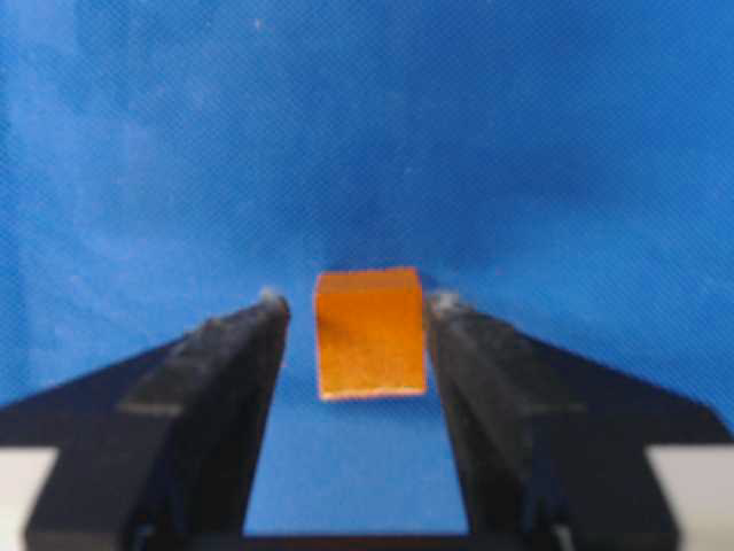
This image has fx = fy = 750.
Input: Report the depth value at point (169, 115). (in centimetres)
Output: 18.3
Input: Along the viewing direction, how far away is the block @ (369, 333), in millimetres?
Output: 172
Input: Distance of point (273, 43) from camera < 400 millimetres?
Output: yes
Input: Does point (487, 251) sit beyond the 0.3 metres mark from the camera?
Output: no
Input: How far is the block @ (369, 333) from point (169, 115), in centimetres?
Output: 7.3
